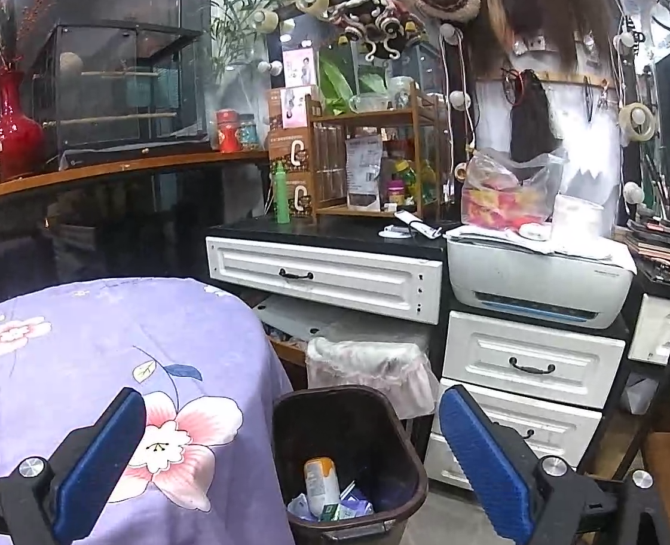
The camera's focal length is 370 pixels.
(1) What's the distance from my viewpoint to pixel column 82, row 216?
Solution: The camera is 2.044 m from pixel column 82, row 216.
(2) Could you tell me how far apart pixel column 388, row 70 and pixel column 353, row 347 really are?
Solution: Best guess: 0.870 m.
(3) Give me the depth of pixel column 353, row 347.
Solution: It's about 0.935 m away.
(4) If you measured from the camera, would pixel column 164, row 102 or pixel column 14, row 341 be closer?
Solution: It looks like pixel column 14, row 341 is nearer.
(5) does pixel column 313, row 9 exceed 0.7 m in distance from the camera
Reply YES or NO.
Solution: YES
